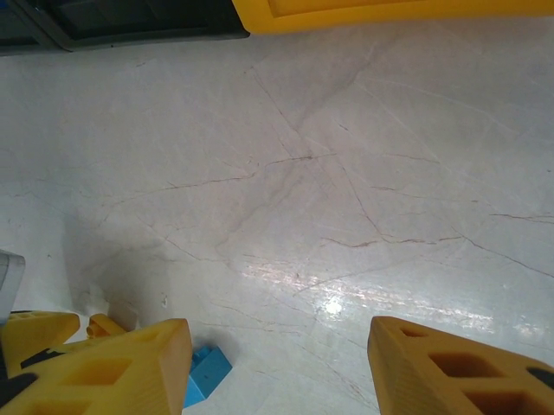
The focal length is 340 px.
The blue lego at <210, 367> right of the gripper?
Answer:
no
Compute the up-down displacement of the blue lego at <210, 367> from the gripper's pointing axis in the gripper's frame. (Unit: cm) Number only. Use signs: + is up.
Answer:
-12.5
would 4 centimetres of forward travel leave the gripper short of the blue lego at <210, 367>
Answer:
yes
